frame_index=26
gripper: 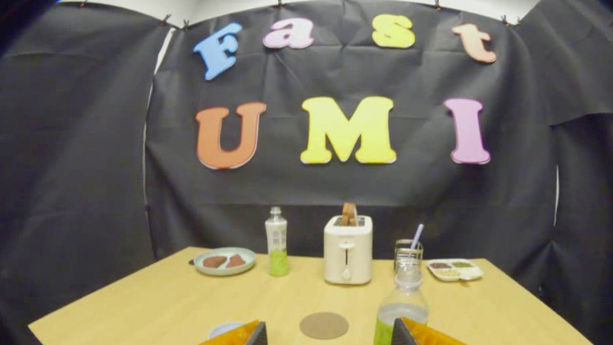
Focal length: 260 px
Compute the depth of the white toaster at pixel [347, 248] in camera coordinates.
59.2 centimetres
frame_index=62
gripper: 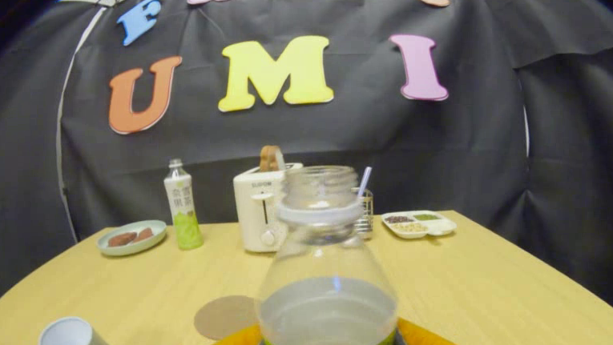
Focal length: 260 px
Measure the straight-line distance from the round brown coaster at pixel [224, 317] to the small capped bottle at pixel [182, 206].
30.6 centimetres
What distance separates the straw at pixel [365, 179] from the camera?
57.4 centimetres
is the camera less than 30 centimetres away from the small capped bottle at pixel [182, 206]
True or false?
false
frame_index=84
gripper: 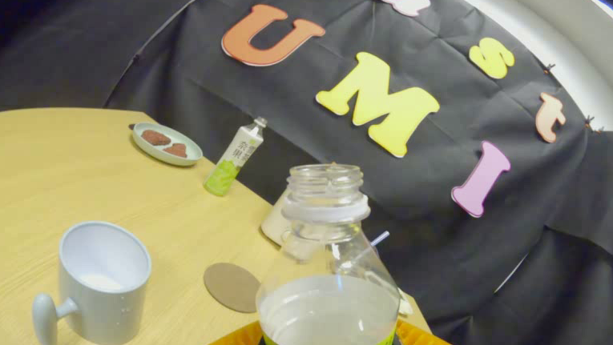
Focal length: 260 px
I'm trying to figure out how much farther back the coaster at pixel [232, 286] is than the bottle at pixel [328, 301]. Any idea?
23.5 centimetres
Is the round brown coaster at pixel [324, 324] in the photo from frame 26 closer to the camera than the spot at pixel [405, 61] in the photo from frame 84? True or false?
true
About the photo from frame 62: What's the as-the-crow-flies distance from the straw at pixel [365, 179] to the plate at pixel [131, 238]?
61.6 centimetres
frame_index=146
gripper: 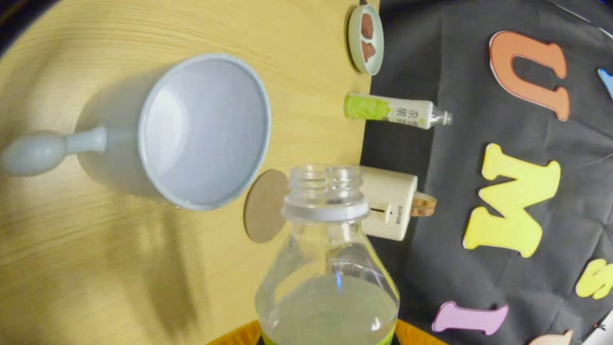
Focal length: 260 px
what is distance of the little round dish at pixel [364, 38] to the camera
44.7 centimetres
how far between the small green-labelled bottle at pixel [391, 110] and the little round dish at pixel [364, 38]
18.9 centimetres
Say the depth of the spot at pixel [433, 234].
64.0 centimetres
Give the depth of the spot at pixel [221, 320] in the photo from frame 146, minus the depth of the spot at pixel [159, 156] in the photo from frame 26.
-81.8 centimetres
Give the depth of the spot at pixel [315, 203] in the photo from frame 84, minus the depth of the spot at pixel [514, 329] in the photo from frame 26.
-16.2 centimetres
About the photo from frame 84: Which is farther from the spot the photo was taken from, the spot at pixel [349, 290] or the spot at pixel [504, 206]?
the spot at pixel [504, 206]
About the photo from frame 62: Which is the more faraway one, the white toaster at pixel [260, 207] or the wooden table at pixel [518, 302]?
the white toaster
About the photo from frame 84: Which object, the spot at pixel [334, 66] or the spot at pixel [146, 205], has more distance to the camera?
the spot at pixel [334, 66]
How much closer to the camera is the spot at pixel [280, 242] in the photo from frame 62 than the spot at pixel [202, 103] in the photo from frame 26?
63.7 centimetres
